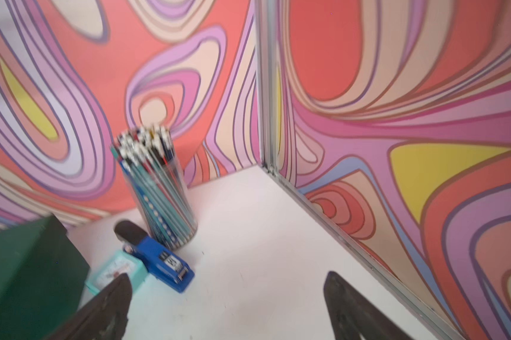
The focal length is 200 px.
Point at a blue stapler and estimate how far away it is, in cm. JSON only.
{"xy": [164, 264], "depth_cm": 27.7}
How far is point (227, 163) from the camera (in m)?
0.537
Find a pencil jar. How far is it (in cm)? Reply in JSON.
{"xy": [143, 147], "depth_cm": 25.8}
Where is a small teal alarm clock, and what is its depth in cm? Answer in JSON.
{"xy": [123, 263], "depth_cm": 29.1}
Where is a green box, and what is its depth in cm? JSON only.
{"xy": [20, 270], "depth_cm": 20.9}
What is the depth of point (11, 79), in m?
0.331
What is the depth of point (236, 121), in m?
0.497
